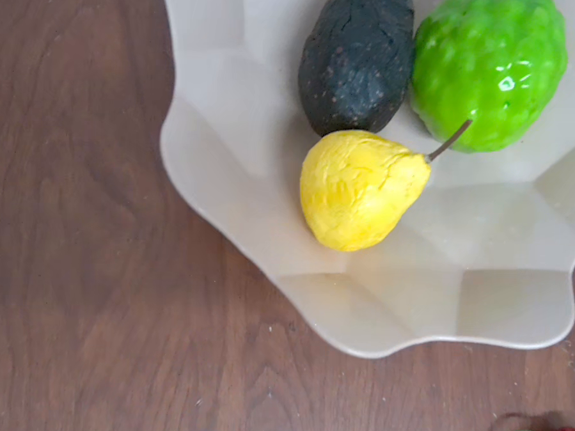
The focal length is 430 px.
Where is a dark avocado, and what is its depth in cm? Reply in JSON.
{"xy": [354, 76], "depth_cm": 20.1}
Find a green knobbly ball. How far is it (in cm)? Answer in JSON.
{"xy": [490, 39], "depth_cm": 19.7}
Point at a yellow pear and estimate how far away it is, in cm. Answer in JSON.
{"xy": [362, 174], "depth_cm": 19.0}
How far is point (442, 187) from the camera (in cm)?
25.8
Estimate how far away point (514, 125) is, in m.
0.21
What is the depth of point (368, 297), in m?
0.21
